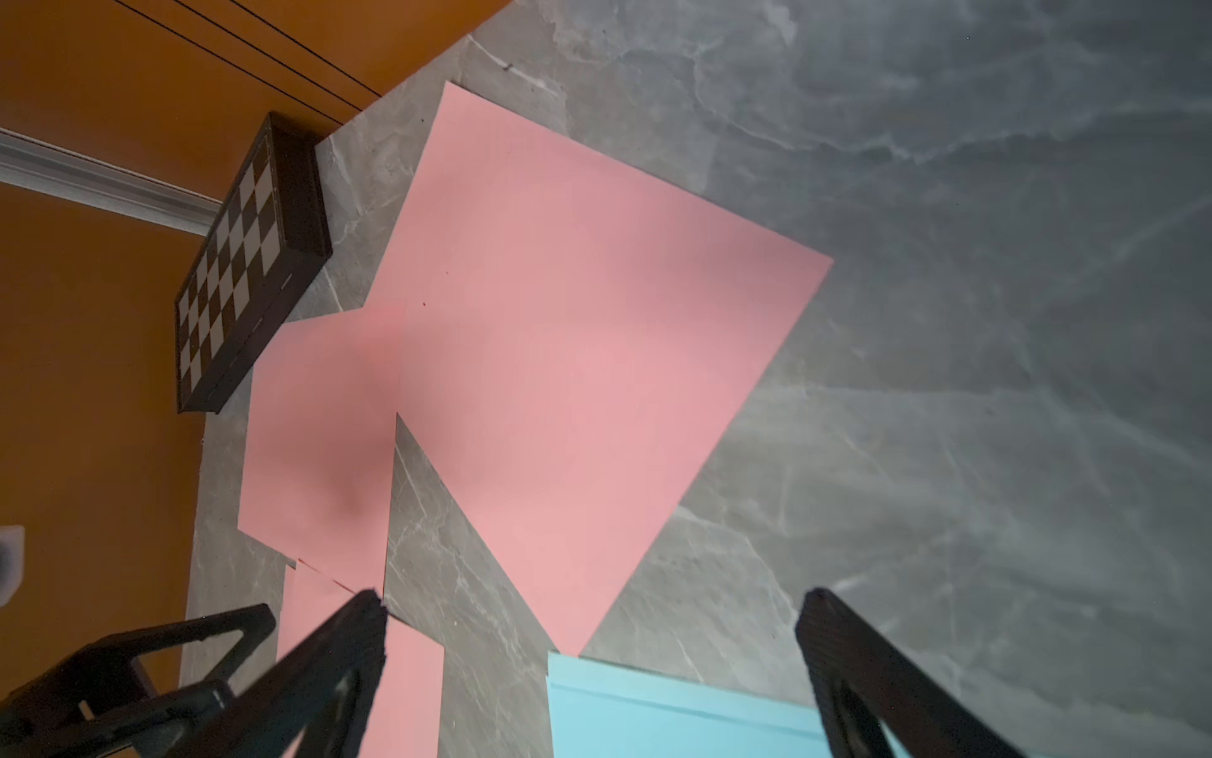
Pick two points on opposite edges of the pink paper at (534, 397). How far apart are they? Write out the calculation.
Physical size ≈ 21.2 cm
Edge pixels: (475, 527), (639, 172)
Apparent size = sqrt((639 - 475)^2 + (527 - 172)^2) = 391 px
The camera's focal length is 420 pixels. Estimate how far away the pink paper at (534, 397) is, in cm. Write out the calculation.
Distance from the camera = focal length * physical size / apparent size = 420 * 21.2 / 391 = 22.8 cm
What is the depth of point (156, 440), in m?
0.565
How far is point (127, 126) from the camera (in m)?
0.448
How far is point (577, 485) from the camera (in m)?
0.221
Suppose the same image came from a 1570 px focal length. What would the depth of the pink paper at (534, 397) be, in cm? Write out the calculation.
Distance from the camera = focal length * physical size / apparent size = 1570 * 21.2 / 391 = 85.1 cm
